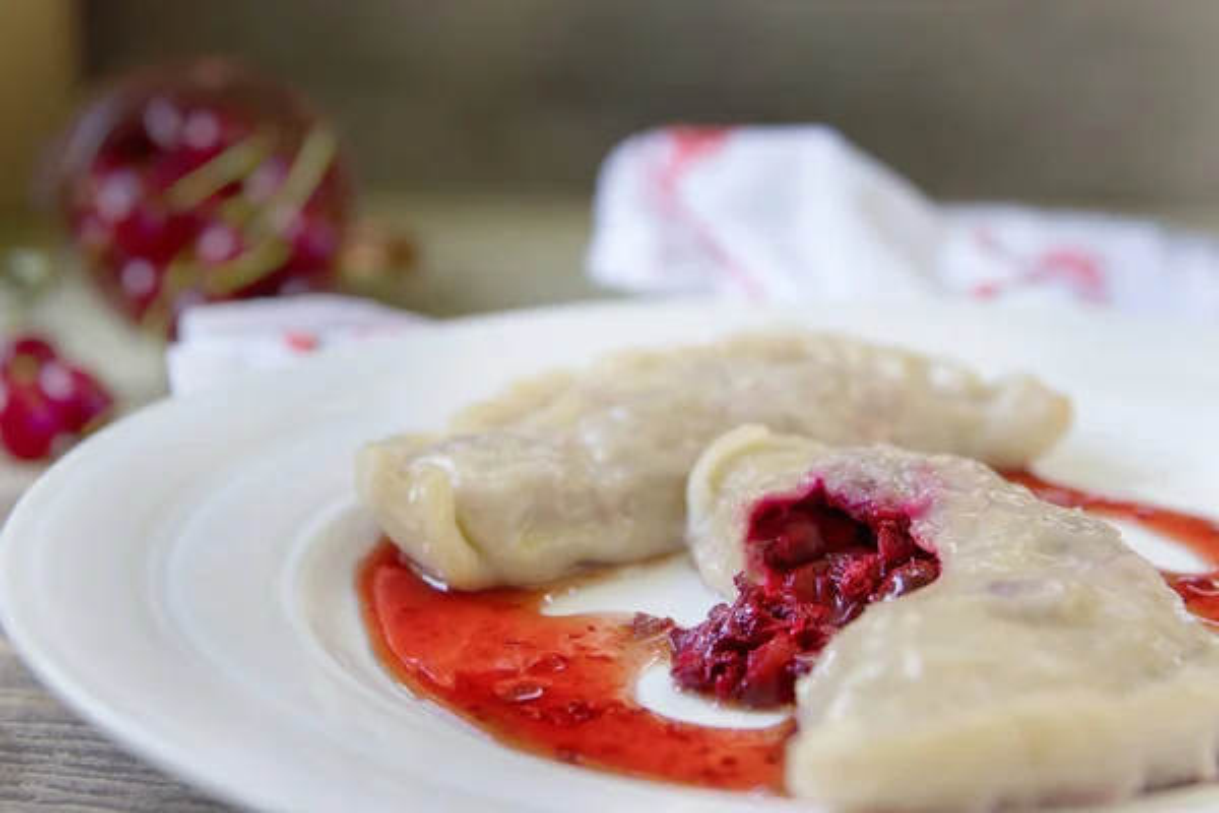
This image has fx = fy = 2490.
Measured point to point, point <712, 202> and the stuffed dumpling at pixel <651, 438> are 17 cm apart.
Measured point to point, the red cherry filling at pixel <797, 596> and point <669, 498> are 4 cm apart.
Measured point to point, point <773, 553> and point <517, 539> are 4 cm apart.
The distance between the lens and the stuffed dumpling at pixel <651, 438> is 37 cm.
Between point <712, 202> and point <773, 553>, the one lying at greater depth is point <712, 202>.
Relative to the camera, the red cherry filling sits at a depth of 33 cm.
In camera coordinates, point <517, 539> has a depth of 35 cm.
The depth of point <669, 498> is 36 cm.
